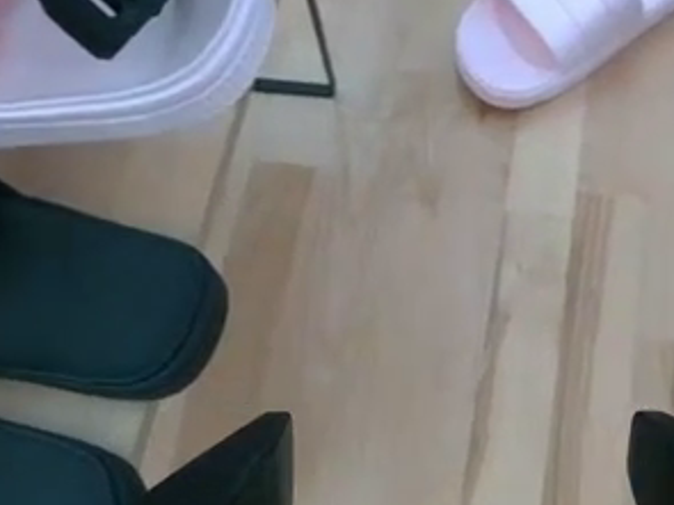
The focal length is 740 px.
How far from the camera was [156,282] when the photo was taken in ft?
1.08

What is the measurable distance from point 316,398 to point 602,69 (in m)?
0.32

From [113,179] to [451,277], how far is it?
227mm

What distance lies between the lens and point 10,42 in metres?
0.35

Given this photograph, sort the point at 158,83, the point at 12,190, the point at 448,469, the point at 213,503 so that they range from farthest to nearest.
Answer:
the point at 448,469 > the point at 12,190 > the point at 158,83 > the point at 213,503

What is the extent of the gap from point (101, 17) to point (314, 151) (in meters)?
0.29

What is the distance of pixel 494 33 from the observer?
54.6 centimetres

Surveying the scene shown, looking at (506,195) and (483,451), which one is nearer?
(483,451)

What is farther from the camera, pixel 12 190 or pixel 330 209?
pixel 330 209

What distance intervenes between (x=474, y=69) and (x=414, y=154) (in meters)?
0.07

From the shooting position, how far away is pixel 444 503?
44.0cm

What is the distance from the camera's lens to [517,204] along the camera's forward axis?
0.52 metres

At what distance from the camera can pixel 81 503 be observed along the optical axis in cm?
29.1

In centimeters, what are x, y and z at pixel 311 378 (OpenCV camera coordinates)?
(-1.6, 8.4, 48.9)

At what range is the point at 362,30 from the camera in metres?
0.60

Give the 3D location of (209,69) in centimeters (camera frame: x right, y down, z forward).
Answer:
(-4.8, -6.9, 29.3)

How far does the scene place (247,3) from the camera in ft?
0.97

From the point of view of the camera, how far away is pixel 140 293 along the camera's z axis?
0.33 meters

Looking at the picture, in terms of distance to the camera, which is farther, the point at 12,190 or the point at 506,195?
the point at 506,195

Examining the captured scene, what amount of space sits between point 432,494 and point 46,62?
1.031 feet

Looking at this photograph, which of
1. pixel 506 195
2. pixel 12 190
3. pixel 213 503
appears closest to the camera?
pixel 213 503

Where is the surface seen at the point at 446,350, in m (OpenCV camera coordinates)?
(0.073, 0.065, 0.481)

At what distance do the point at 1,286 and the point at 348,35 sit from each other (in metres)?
0.36
